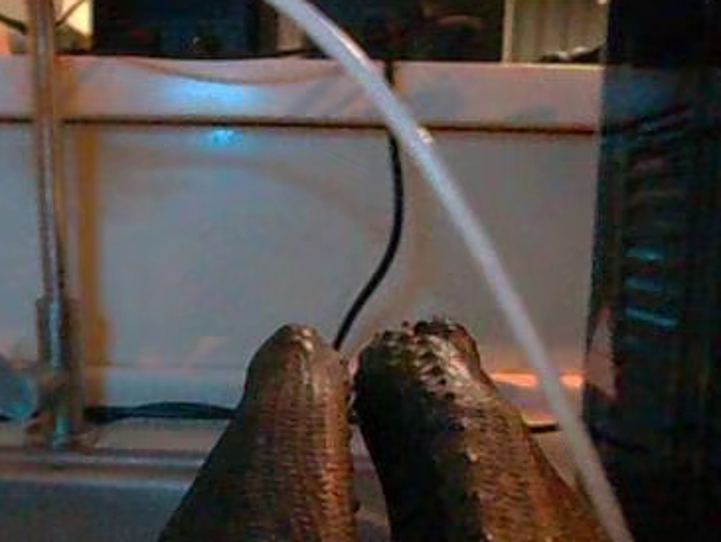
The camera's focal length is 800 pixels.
How far does the camera sit from the point at <243, 131>?
Answer:
about 0.495 m
In this image, is the point at <607, 133> over 0.9 m away from the camera?
Answer:
no
What is the distance between the camera and the point at <477, 493>?
Answer:
about 0.068 m
I want to know how far the point at <453, 18> is from the camera.
Answer:
about 0.527 m
depth from camera for the point at <407, 412>
Answer:
about 0.081 m
Quick one: the point at <484, 107> or the point at <423, 527>, which is farther out from the camera?
Answer:
the point at <484, 107>
